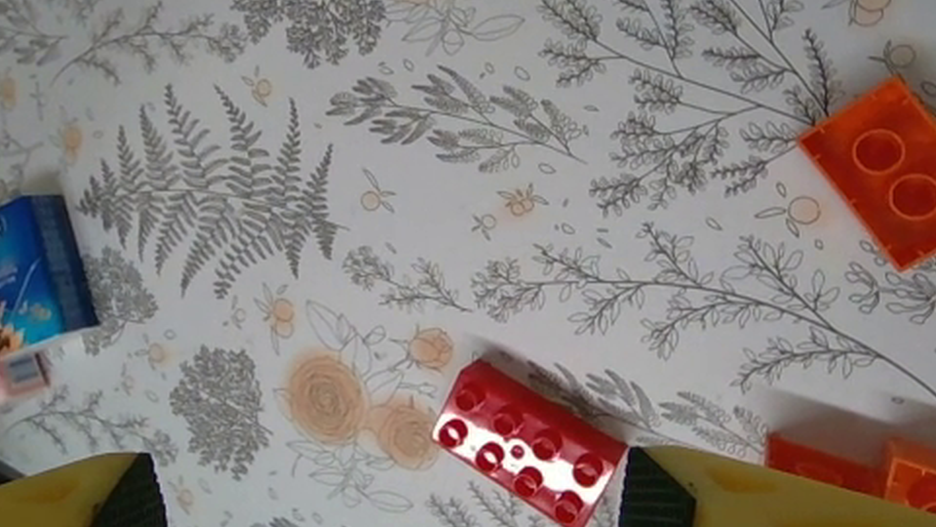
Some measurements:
If only the left half of the picture were kept, would the orange brick at <796, 453> be cropped out?
yes
If the orange lego at <882, 151> slid straight toward the gripper, which way would it move across this image, right or left?
left
